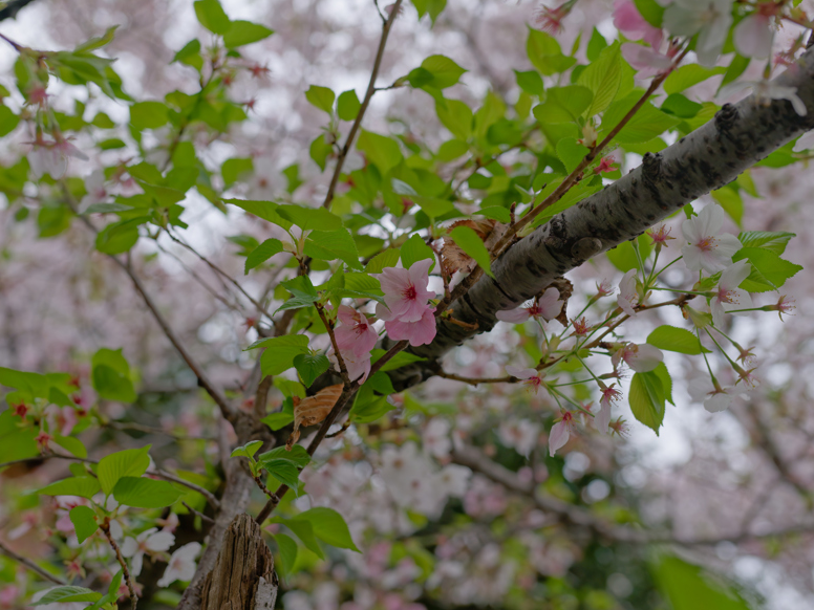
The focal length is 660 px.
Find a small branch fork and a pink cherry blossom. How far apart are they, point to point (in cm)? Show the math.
Small branch fork: at (328, 423), depth ≈ 37.3 cm
Pink cherry blossom: at (703, 17), depth ≈ 28.7 cm
Difference in the image plane ≈ 25.8 cm
Depth difference = 37.3 - 28.7 = 8.6 cm
Straight-line distance = √(difference in the image plane² + depth difference²) = √(25.8² + 8.6²) = 27.2 cm
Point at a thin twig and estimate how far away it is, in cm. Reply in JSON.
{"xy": [128, 584], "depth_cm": 38.6}
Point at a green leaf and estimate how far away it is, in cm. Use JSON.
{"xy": [603, 78], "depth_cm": 38.0}
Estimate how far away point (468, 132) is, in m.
0.558
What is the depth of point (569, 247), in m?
0.367
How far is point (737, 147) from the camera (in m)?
0.326
